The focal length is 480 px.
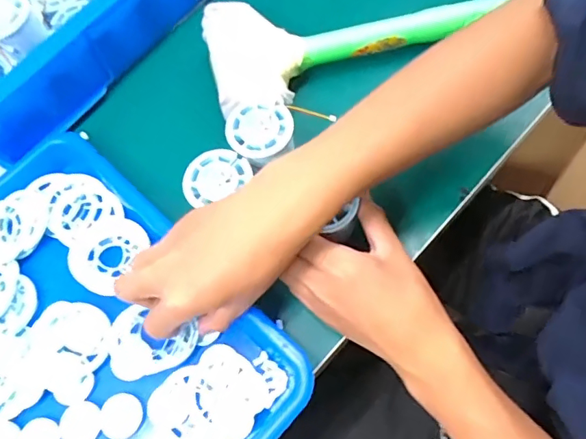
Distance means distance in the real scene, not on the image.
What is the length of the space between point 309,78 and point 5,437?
39.2cm

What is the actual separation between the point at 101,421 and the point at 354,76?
1.203ft

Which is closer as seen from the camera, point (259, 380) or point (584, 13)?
point (584, 13)

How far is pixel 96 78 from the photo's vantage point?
469 mm

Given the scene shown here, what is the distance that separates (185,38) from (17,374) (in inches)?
14.10

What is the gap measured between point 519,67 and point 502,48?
0.68 inches

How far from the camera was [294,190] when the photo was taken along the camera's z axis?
12.32 inches

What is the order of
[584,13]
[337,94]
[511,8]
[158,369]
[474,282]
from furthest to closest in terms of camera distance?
1. [474,282]
2. [337,94]
3. [158,369]
4. [511,8]
5. [584,13]

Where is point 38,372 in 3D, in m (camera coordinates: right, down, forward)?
(-0.201, 0.121, 0.381)

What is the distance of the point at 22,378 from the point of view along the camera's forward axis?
0.38 meters

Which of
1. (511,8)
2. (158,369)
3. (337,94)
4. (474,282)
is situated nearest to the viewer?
(511,8)

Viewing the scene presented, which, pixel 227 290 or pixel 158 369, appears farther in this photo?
pixel 158 369

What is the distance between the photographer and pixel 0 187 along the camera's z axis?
44.0 cm

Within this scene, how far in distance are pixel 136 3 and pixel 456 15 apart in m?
0.30

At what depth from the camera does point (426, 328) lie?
34.0 centimetres

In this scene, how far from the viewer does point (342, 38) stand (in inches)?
17.85

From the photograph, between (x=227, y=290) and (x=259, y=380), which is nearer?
(x=227, y=290)

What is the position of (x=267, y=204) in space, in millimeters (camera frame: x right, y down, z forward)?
(-17, -10, 315)

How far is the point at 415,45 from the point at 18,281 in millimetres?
417

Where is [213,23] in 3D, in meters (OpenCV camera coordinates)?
(-0.075, -0.184, 0.452)

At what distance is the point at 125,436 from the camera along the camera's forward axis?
366 mm

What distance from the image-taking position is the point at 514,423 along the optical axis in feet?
1.07

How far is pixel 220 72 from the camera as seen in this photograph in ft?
1.43
